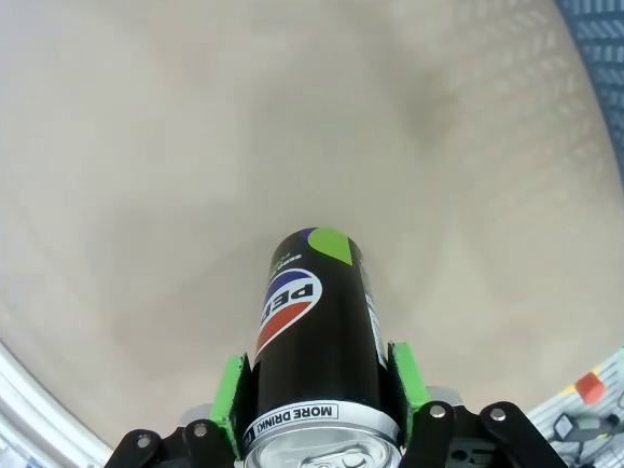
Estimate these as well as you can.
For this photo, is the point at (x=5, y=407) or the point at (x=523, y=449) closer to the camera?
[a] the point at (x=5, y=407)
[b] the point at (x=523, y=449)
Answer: [b] the point at (x=523, y=449)
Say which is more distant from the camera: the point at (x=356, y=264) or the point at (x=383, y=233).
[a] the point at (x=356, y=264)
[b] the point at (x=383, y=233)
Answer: [b] the point at (x=383, y=233)
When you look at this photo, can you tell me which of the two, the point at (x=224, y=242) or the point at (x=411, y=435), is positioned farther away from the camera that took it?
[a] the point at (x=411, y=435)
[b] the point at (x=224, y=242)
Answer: [b] the point at (x=224, y=242)
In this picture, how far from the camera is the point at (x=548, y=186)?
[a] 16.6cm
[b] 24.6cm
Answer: [b] 24.6cm
